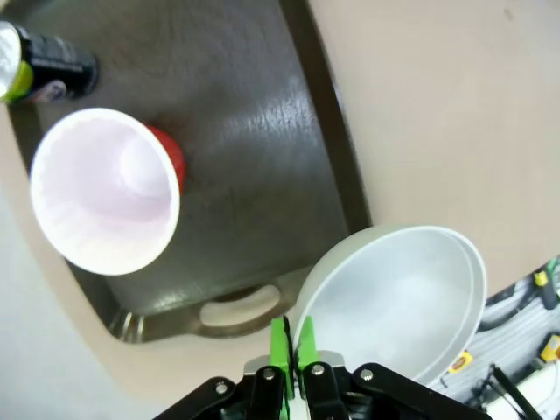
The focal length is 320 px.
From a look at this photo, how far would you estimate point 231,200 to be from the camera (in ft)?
0.919

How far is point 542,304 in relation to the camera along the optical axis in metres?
0.554

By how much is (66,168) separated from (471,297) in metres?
0.256

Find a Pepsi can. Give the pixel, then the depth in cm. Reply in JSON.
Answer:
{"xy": [48, 69], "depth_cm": 15.5}

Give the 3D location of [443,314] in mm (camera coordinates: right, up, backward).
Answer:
(90, -55, -154)

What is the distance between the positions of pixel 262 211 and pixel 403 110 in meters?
0.163

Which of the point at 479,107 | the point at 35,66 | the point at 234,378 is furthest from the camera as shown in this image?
the point at 234,378

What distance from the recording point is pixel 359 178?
0.259 metres

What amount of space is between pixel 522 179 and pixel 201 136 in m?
0.371

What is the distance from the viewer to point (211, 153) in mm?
265

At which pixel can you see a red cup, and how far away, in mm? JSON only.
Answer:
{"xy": [106, 187], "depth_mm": 236}

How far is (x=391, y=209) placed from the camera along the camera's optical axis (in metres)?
0.301

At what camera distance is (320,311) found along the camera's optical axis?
0.504 feet

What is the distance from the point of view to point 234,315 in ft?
1.007

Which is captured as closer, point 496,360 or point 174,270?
point 174,270

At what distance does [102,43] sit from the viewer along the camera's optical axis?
222mm

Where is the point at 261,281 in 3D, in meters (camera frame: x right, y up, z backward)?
(-0.018, -0.066, -0.309)

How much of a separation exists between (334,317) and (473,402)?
80.4 cm

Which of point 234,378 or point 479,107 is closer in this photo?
point 479,107

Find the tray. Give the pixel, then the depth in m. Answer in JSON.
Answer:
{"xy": [255, 131], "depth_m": 0.263}
